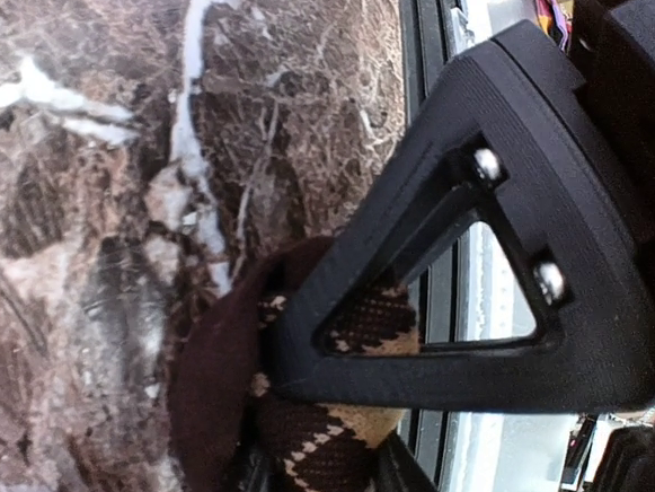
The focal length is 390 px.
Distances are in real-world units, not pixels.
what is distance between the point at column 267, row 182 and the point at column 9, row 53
7.6 centimetres.
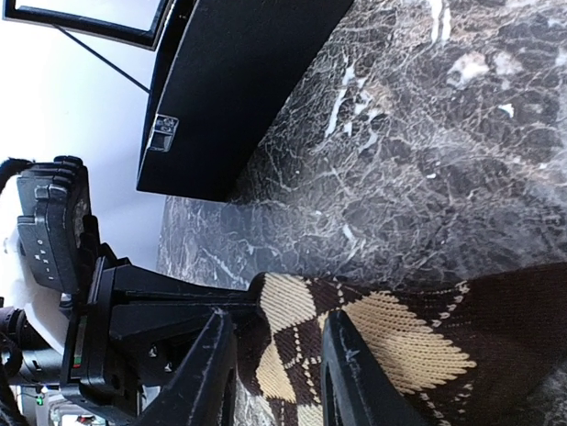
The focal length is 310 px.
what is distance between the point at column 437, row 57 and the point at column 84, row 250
16.1 centimetres.
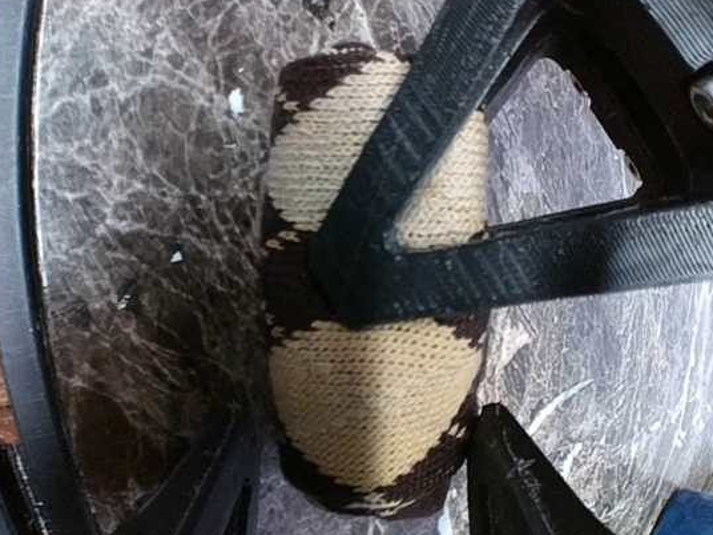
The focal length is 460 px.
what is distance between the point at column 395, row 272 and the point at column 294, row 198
2.0 centimetres.
